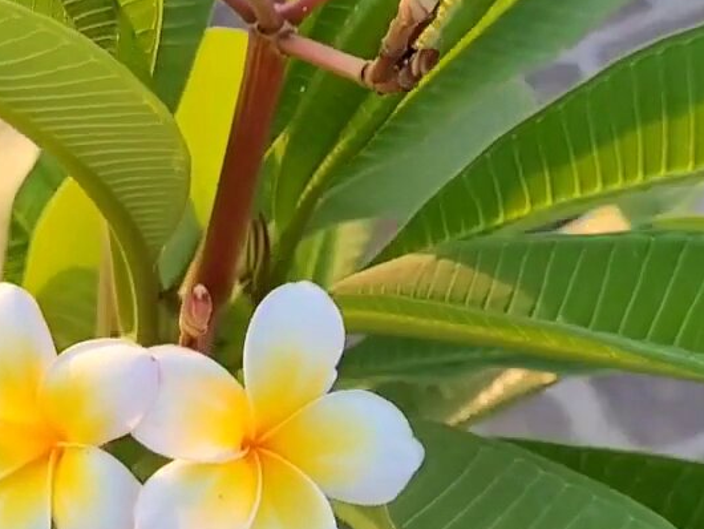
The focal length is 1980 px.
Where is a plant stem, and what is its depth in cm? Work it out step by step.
Pixel: (239, 182)
Edges: (198, 350), (270, 40)
Apparent size = sqrt((270 - 198)**2 + (350 - 40)**2) = 318 px
Actual size ~ 8.4 cm
Depth = focal length * actual size / apparent size = 1980 * 8.4 / 318 = 52.3 cm
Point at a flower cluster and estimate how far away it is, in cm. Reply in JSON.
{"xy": [178, 416], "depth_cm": 44.1}
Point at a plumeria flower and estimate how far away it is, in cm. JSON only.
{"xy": [268, 453], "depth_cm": 45.4}
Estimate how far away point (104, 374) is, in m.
0.439
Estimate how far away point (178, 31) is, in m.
0.590
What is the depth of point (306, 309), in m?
0.444
